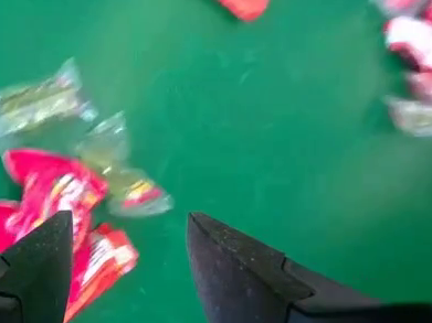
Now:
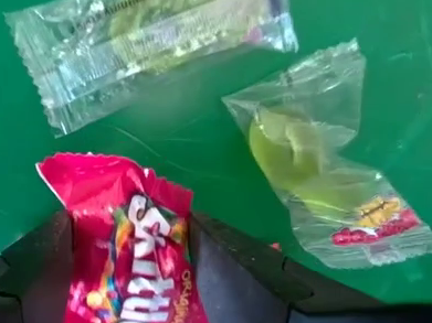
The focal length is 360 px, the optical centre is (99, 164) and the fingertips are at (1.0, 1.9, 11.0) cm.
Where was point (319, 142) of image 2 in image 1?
[112, 157]
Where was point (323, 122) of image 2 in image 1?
[113, 148]
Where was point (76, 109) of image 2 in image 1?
out of view
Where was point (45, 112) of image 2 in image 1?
out of view
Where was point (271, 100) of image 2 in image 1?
[88, 140]
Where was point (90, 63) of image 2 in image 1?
out of view
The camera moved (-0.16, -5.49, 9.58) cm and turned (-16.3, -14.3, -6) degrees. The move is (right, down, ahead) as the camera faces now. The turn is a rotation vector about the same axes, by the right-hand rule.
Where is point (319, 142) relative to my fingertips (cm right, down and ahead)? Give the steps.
Same point in image 1: (112, 157)
Lens distortion: small
Corrected for the turn = (112, 157) rotated by (16.3, 14.3, 6) degrees = (215, 55)
Parallax in x = 215 - 319 = -104 px
Pixels from centre = 215 - 99 = 116 px
Depth = (focal length * move right - pixels from centre * move ahead) / parallax = (360 * (-0.16) - 116 * 9.58) / (-104) = (-57.6 - 1111.28) / (-104) = -1168.88 / (-104) = 11.2 cm
Right of the camera = (x - centre x) * depth / focal length = (319 - 99) * 11.2 / 360 = 6.8 cm
Down from the camera = (y - centre y) * depth / focal length = (142 - 164) * 11.2 / 360 = -0.7 cm
Offset = (right, down, depth) - fingertips = (6.8, -0.7, 11.2) - (1.0, 1.9, 11.0) = (5.8, -2.6, 0.2) cm
If I closed now, would that point be between the fingertips? no
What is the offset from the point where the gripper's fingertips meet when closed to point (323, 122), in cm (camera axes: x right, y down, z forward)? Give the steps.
Same point in image 1: (113, 148)
Lens distortion: small
Corrected for the turn = (113, 148) rotated by (16.3, 14.3, 6) degrees = (217, 44)
Parallax in x = 217 - 323 = -106 px
Pixels from centre = 217 - 99 = 118 px
Depth = (focal length * move right - pixels from centre * move ahead) / parallax = (360 * (-0.16) - 118 * 9.58) / (-106) = (-57.6 - 1130.44) / (-106) = -1188.04 / (-106) = 11.2 cm
Right of the camera = (x - centre x) * depth / focal length = (323 - 99) * 11.2 / 360 = 7.0 cm
Down from the camera = (y - centre y) * depth / focal length = (122 - 164) * 11.2 / 360 = -1.3 cm
Offset = (right, down, depth) - fingertips = (7.0, -1.3, 11.2) - (1.0, 1.9, 11.0) = (6.0, -3.2, 0.2) cm
If I closed now, would that point be between the fingertips? no
